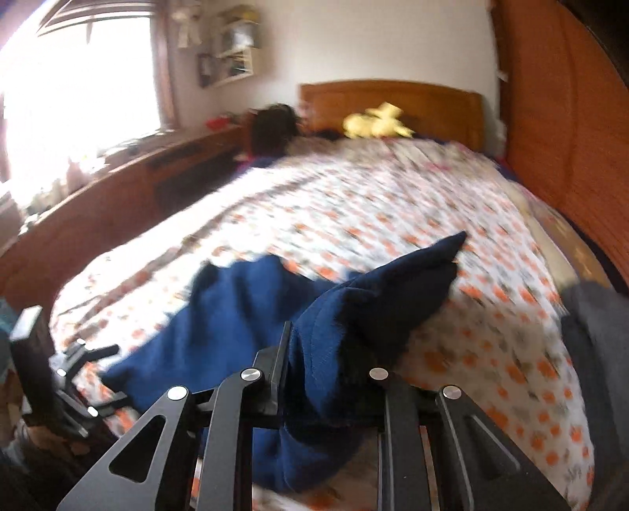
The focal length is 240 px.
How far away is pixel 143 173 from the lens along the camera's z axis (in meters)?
1.042

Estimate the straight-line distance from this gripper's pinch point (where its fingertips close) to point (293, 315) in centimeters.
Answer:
21.4

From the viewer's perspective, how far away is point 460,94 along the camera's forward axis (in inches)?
48.64

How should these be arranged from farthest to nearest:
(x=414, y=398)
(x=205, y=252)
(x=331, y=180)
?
(x=331, y=180) > (x=205, y=252) > (x=414, y=398)

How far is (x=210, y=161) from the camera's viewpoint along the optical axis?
152.2cm

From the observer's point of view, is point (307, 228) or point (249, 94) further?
point (249, 94)

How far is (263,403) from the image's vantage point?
0.065 metres

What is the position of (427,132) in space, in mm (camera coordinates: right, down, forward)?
(839, -1007, 1462)

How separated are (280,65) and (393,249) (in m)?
2.098

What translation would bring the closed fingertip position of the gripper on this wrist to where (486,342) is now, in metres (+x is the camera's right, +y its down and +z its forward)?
(0.257, 0.076, 0.155)

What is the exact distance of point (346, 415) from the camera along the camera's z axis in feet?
0.217

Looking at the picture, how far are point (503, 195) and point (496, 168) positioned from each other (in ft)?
2.101

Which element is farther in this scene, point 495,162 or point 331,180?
point 495,162

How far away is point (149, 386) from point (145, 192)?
128.5cm

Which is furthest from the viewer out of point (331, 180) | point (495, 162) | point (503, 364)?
point (495, 162)

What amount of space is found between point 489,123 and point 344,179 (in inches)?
60.96

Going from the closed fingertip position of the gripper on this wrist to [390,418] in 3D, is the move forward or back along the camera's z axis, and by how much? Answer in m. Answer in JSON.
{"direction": "back", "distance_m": 0.075}

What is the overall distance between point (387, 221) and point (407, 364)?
0.416 m

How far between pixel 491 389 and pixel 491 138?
202.5cm

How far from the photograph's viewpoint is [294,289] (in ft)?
1.185

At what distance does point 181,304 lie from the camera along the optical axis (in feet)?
1.362

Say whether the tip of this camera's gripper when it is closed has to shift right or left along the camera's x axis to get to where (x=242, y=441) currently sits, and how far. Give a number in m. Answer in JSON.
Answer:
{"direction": "left", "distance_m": 0.019}

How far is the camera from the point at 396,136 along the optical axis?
1412 mm

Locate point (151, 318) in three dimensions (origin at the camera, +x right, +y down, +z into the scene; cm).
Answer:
(-31.0, 9.8, 37.8)

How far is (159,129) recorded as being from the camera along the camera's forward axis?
144.6 cm

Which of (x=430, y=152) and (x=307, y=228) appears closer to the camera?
(x=307, y=228)

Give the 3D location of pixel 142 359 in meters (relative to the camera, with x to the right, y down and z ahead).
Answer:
(-0.247, 0.132, 0.263)
